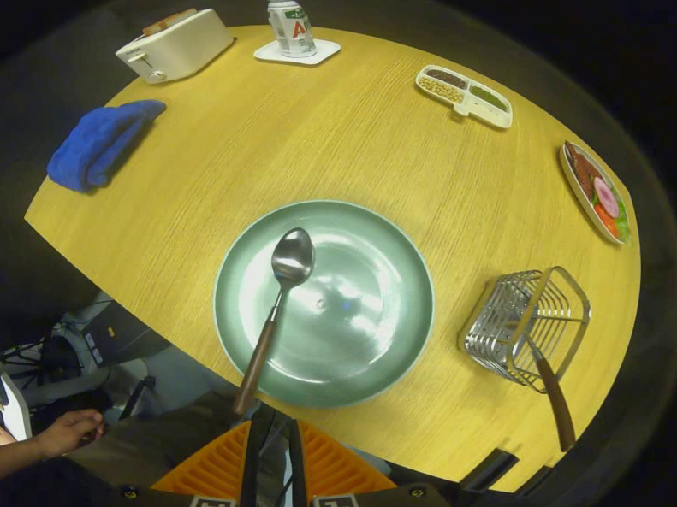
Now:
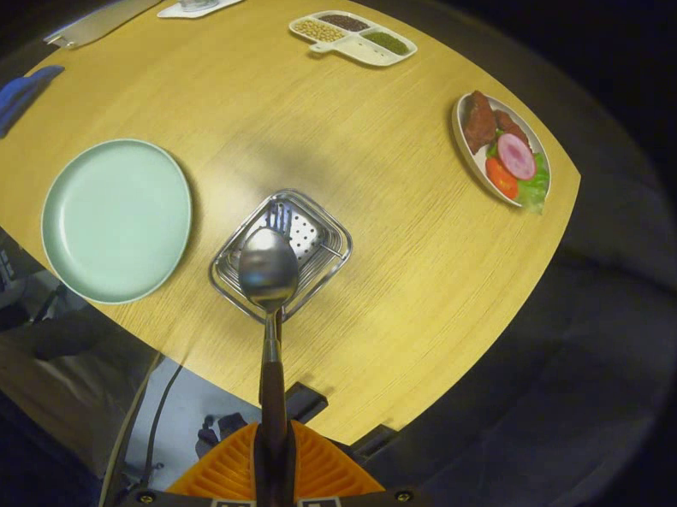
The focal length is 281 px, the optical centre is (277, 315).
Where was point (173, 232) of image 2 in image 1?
[401, 313]
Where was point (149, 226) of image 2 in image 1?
[368, 307]
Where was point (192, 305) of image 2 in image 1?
[411, 392]
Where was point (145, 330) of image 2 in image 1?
[350, 426]
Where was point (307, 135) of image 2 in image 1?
[489, 206]
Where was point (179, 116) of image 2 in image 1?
[366, 181]
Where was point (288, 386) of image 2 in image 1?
[487, 455]
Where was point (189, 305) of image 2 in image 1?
[408, 392]
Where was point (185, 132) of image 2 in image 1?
[381, 200]
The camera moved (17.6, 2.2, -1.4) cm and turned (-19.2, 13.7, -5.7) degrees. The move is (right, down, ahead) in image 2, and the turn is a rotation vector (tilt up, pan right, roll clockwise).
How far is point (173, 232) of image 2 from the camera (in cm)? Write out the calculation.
Same point in image 1: (401, 313)
Lens distortion: too large to triangulate
Depth by eye ≈ 28.0 cm
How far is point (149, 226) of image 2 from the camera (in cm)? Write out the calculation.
Same point in image 1: (368, 307)
Lens distortion: too large to triangulate
Depth by eye ≈ 28.1 cm
